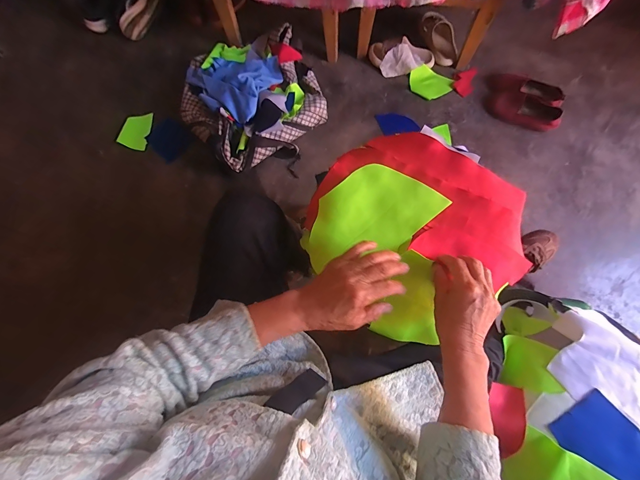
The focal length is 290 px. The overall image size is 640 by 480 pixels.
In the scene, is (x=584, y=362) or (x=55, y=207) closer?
(x=584, y=362)

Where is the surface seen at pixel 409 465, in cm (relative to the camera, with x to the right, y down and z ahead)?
(12.4, 31.1, 41.4)

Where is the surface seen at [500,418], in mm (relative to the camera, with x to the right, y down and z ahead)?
(314, 310, 515)

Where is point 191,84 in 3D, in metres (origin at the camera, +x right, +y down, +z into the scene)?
(-0.416, -0.509, 0.954)

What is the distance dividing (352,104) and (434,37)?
378 mm

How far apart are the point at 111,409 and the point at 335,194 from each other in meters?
0.36

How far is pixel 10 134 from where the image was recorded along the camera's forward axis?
1.17 metres

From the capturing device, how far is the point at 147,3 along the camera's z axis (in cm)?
99.8

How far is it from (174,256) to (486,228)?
0.94 metres

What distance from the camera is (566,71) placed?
3.328 ft

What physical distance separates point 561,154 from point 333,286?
3.374ft

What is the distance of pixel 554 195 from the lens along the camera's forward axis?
914mm

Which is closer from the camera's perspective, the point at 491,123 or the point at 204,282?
the point at 204,282

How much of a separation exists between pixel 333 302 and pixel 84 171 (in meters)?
1.02

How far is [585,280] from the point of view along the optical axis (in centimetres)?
88.7

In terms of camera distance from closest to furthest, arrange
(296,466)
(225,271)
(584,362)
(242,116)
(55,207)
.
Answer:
(296,466)
(225,271)
(584,362)
(242,116)
(55,207)

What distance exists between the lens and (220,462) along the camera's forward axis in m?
0.24

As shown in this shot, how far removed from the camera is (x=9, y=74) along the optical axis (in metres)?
1.01

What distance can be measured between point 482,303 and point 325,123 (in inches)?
31.58

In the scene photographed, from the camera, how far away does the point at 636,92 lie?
3.172 feet

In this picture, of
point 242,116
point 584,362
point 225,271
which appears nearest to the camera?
point 225,271

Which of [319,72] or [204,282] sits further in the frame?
[319,72]

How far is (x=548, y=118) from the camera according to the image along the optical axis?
0.93m
